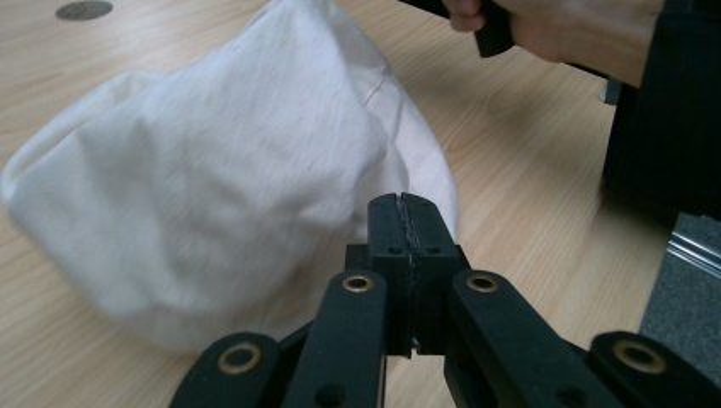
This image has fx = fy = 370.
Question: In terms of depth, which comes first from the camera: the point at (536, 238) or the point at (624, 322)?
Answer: the point at (624, 322)

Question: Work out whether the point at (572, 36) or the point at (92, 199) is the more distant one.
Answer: the point at (572, 36)

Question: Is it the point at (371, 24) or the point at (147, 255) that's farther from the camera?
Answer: the point at (371, 24)

